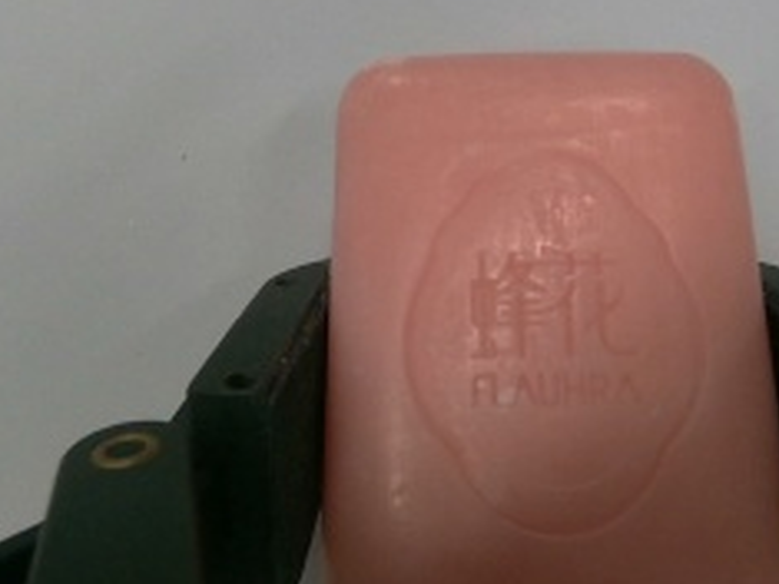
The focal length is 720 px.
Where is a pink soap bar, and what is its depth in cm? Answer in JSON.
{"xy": [561, 525], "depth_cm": 7.4}
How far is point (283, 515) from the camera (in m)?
0.072
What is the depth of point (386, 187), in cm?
8.4
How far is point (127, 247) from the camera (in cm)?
11.5
